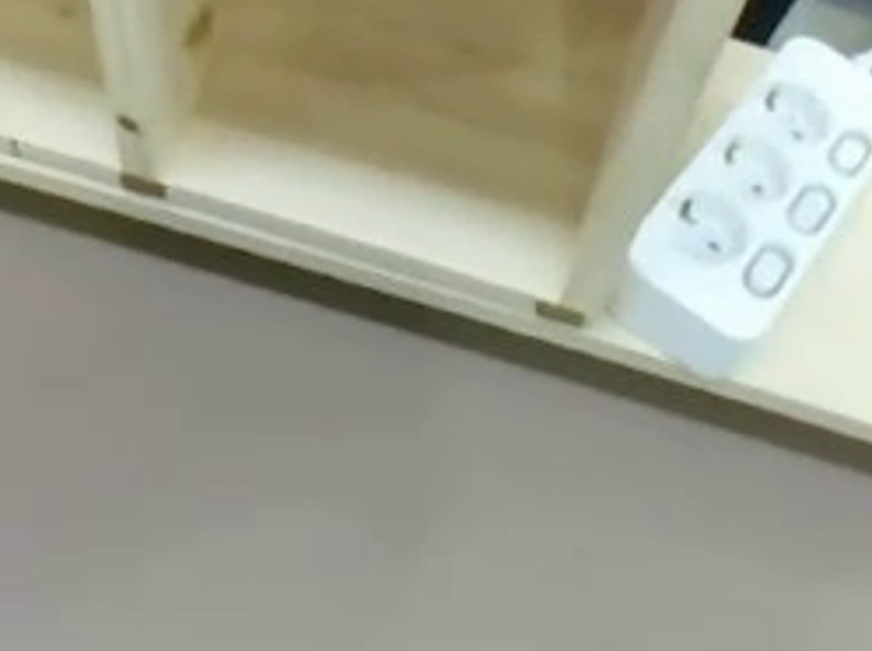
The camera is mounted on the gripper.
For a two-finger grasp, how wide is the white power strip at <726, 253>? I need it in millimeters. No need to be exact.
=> The white power strip at <726, 253> measures 69 mm across.
